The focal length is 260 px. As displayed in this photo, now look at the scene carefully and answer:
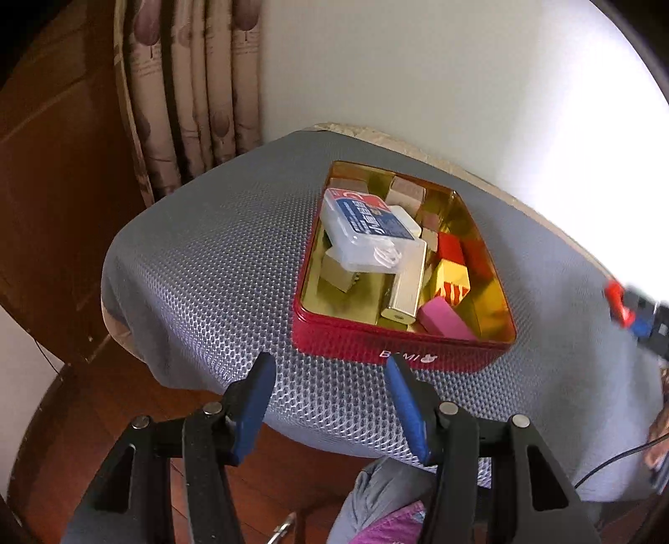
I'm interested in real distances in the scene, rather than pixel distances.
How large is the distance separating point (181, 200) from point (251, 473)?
26.69 inches

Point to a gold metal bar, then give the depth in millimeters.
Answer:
[408, 289], 216 millimeters

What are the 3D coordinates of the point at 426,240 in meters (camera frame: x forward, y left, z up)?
(0.276, -0.111, 0.055)

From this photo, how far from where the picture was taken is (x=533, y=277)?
0.302 m

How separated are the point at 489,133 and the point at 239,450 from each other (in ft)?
2.144

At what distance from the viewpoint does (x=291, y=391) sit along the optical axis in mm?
183

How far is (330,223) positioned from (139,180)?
63.5cm

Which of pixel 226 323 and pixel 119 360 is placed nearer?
pixel 226 323

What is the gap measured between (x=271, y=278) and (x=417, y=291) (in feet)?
0.443

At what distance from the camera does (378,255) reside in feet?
0.699

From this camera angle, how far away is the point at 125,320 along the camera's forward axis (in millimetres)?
342

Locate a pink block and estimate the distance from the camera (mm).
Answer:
(443, 322), 202 mm

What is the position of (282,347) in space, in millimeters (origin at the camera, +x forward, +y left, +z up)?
(202, 39, -48)

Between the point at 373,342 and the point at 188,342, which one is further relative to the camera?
the point at 188,342

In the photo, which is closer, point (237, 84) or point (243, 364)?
point (243, 364)

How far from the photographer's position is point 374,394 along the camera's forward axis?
0.605 feet

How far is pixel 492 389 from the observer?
0.195 meters

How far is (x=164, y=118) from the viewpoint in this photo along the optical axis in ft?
1.362

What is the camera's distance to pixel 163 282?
22.7 centimetres
